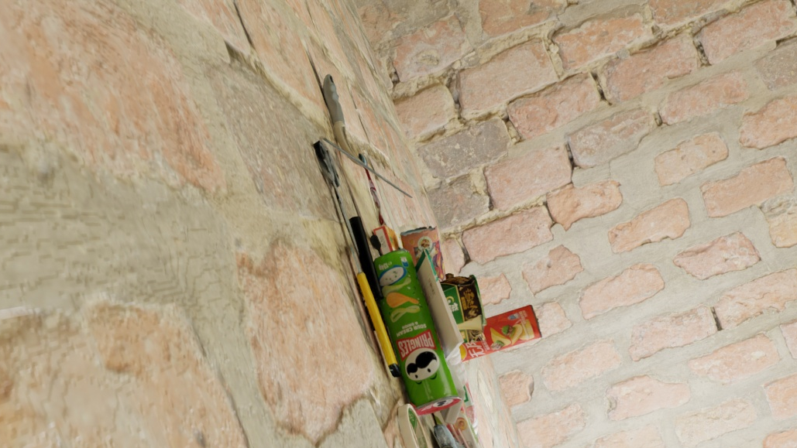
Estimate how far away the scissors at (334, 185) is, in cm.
101.8
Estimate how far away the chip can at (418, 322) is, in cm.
102.5
